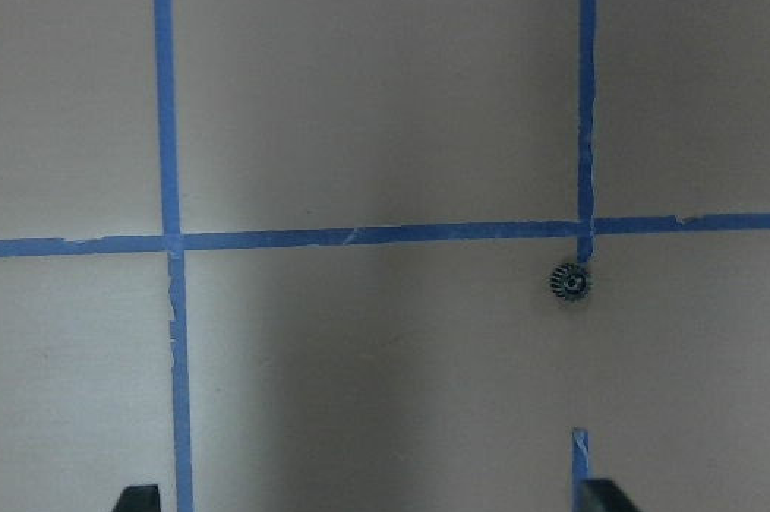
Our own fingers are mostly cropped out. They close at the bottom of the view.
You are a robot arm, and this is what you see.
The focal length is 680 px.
**Question:** How far left or right of the fingertips is the small black toothed bearing gear located at 568,280? In centimeters, please. Answer in a sentence.
**Answer:** The left/right displacement of the small black toothed bearing gear located at 568,280 relative to the tool tip is 13.8 cm to the right.

**Question:** i need the depth for the small black toothed bearing gear located at 568,280
In centimeters, please. Answer in a sentence.
**Answer:** Measured from the camera, the small black toothed bearing gear located at 568,280 is 40.3 cm away.

